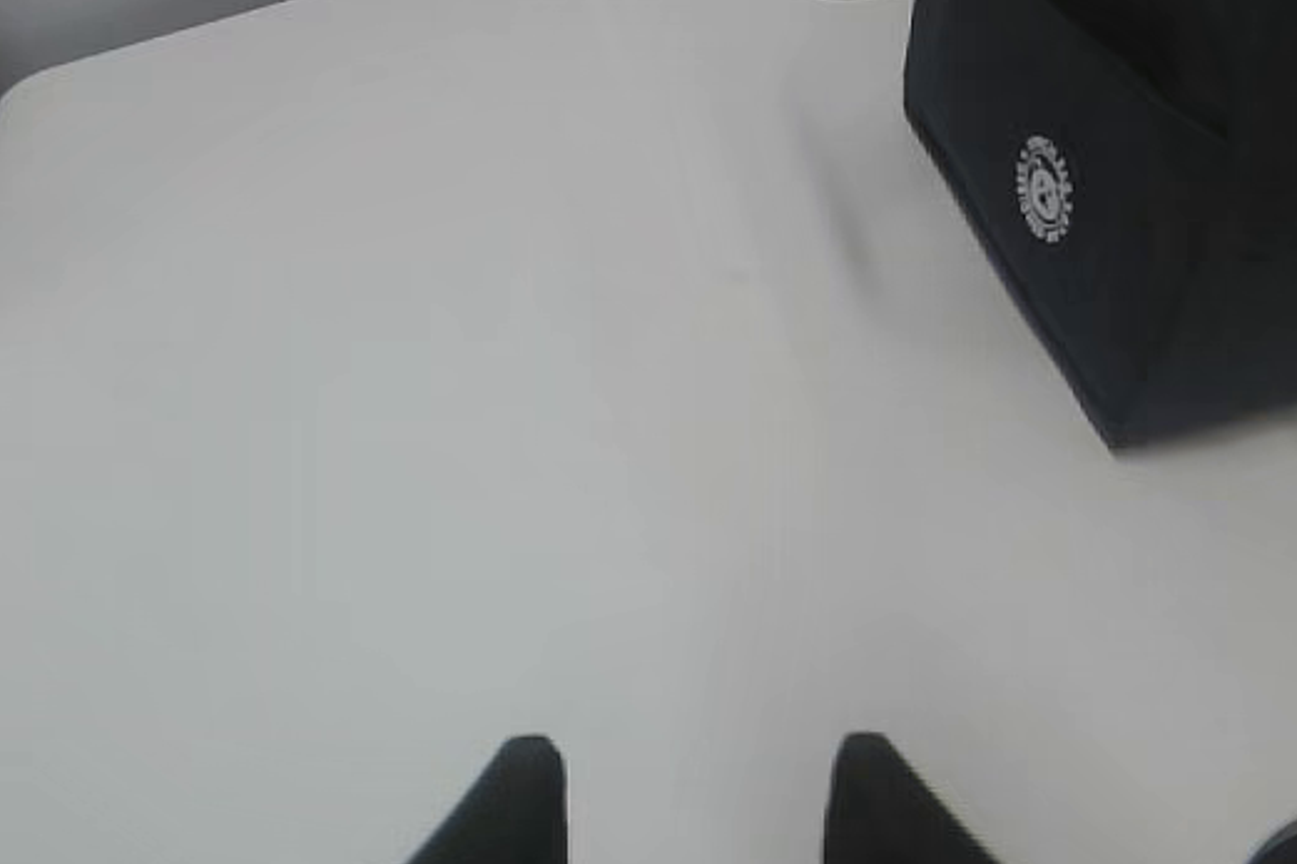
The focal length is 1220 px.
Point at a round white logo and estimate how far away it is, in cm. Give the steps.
Pixel: (1044, 168)
Endpoints: (1045, 138), (1045, 240)
Apparent size = 240 - 138 = 102 px
Physical size ≈ 3.5 cm
Distance from the camera = focal length * physical size / apparent size = 1220 * 3.5 / 102 = 41.9 cm
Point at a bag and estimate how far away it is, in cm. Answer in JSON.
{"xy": [1198, 143], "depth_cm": 34.3}
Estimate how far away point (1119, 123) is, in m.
0.368
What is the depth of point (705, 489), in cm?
44.1
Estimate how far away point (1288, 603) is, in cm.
37.5
